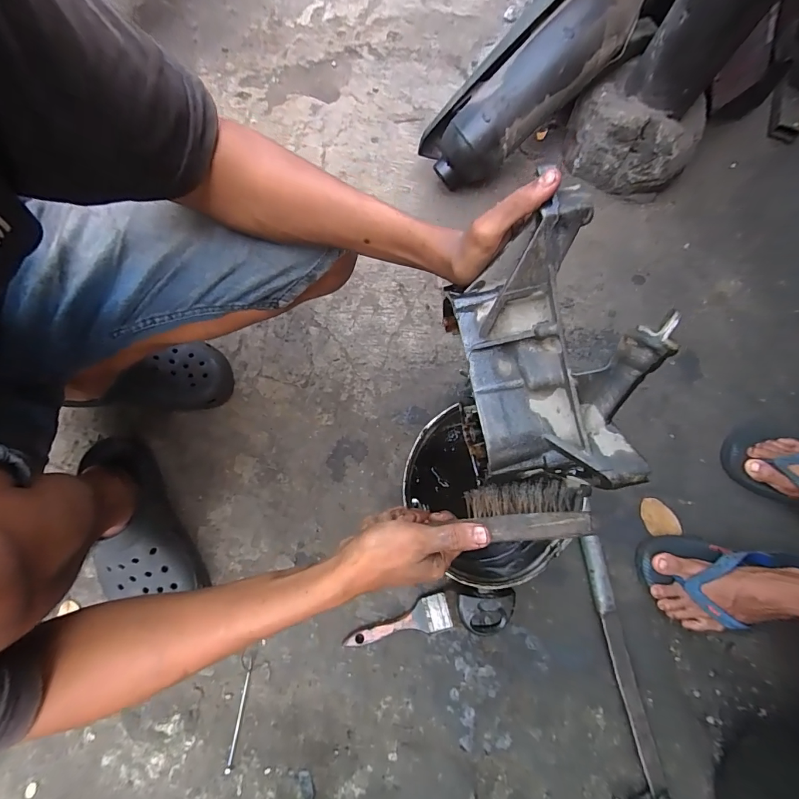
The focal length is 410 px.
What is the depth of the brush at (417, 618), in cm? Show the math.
Edge pixels: (343, 643), (451, 616)
Physical size across the view ≈ 15.5 cm
Size in pixels = √((451 - 343)² + (643 - 616)²) = 111 px
Depth = focal length × physical size / size in pixels = 410 × 15.5 / 111 = 57.3 cm
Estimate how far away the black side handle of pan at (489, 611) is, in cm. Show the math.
Edge pixels: (457, 607), (514, 607)
Physical size across the view ≈ 7.2 cm
Size in pixels = 514 - 457 = 57 px
Depth = focal length × physical size / size in pixels = 410 × 7.2 / 57 = 51.8 cm
